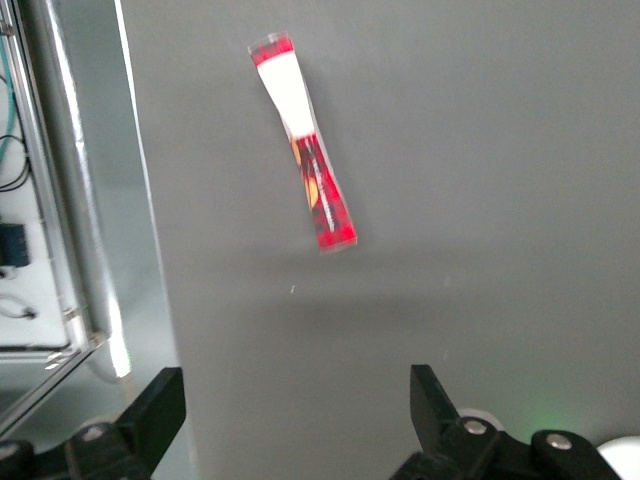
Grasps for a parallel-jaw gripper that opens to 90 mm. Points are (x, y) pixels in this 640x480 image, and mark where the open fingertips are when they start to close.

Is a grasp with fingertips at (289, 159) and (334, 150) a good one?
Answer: Yes

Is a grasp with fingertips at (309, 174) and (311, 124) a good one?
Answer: No

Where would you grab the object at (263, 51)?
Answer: [[287, 158], [333, 141]]

